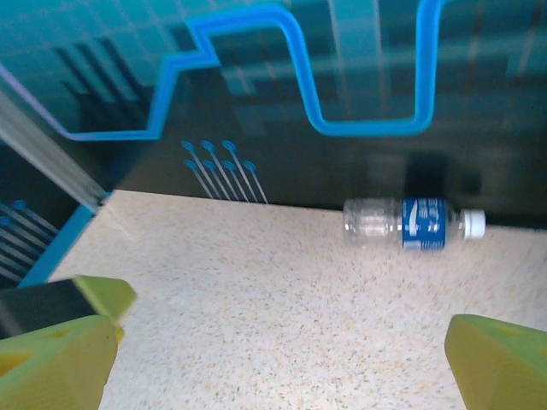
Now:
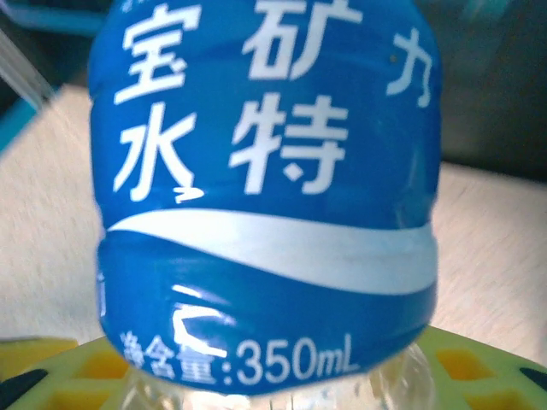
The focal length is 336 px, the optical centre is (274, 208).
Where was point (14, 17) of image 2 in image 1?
[71, 139]
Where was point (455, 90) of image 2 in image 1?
[512, 151]
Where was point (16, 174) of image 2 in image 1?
hidden
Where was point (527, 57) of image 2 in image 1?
out of view
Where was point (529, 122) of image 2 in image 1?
out of view
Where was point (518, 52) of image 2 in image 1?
out of view
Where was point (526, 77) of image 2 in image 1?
out of view
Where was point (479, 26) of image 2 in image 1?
[526, 85]
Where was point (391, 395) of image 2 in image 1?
moved
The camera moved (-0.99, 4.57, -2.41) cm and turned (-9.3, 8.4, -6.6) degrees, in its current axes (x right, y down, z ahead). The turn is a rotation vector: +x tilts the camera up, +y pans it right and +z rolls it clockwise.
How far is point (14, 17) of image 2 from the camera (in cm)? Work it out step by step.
Same point in image 1: (71, 139)
Lens distortion: small
Corrected for the turn = (71, 139) rotated by (9.3, -8.4, 6.6) degrees = (-4, 38)
Disparity in y = 38 − 17 = 21 px
Pixels from centre = 38 − 208 = -170 px
Depth = (focal length × move down − pixels from centre × move ahead) ÷ disparity = (336 × 4.57 − (-170) × (-2.41)) ÷ 21 = (1535.52 − 409.7) ÷ 21 = 1125.82 ÷ 21 = 53.6 cm
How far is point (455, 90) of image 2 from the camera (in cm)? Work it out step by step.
Same point in image 1: (512, 151)
Lens distortion: small
Corrected for the turn = (512, 151) rotated by (9.3, -8.4, 6.6) degrees = (458, 125)
Disparity in y = 125 − 90 = 35 px
Pixels from centre = 125 − 208 = -83 px
Depth = (focal length × move down − pixels from centre × move ahead) ÷ disparity = (336 × 4.57 − (-83) × (-2.41)) ÷ 35 = (1535.52 − 200.03) ÷ 35 = 1335.49 ÷ 35 = 38.2 cm
